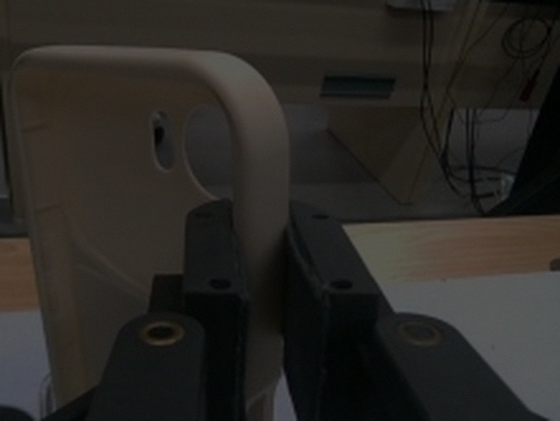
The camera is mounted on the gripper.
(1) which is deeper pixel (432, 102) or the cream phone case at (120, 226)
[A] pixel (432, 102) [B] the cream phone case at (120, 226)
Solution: [A]
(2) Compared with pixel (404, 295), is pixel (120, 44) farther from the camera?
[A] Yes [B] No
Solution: [A]
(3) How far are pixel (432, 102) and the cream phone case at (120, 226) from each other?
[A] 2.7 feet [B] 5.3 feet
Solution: [B]
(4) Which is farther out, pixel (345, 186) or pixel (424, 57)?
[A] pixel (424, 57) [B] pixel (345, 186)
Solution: [B]
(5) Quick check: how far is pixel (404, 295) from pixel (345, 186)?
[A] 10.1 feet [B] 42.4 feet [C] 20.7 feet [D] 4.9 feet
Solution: [D]
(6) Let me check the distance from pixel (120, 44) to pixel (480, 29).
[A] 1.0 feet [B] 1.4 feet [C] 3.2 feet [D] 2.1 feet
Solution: [C]
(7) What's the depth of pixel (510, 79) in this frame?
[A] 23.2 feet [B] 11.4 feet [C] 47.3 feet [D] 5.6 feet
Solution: [D]
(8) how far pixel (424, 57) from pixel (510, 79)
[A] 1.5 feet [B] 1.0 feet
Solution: [B]
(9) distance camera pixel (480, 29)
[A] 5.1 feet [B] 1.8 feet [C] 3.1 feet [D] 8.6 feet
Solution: [A]
